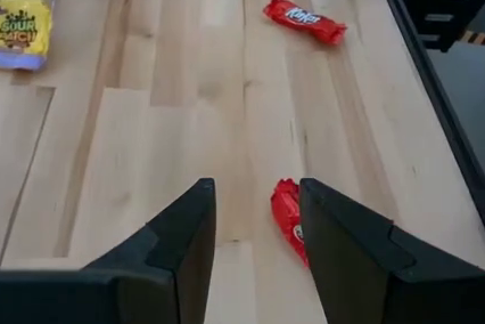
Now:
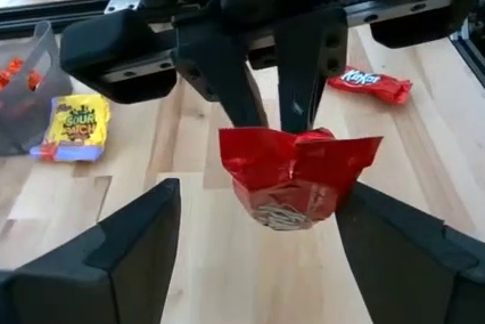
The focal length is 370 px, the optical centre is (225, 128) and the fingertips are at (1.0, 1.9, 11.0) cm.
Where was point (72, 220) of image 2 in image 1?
[14, 128]
